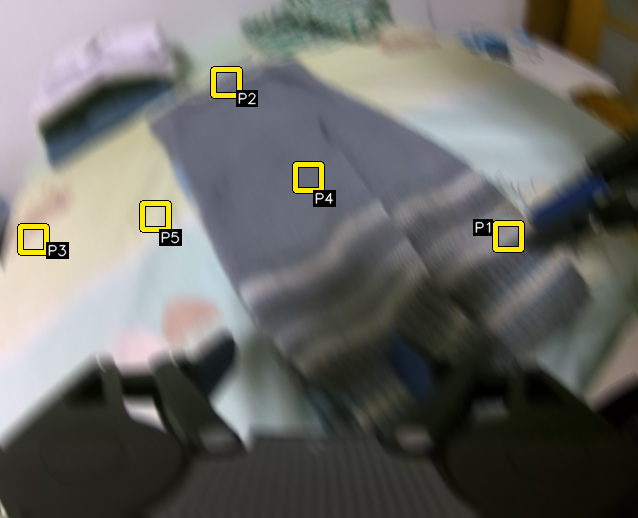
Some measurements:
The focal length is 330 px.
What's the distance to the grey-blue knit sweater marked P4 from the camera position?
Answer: The camera is 243 millimetres from the grey-blue knit sweater marked P4.
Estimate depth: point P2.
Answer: 394 millimetres or so.
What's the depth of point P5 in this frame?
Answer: Approximately 274 millimetres.
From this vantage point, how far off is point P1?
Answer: 188 millimetres, roughly.
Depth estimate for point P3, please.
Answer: That's 294 millimetres.
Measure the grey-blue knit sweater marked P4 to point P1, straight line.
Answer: About 147 millimetres.
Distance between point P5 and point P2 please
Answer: Roughly 234 millimetres.
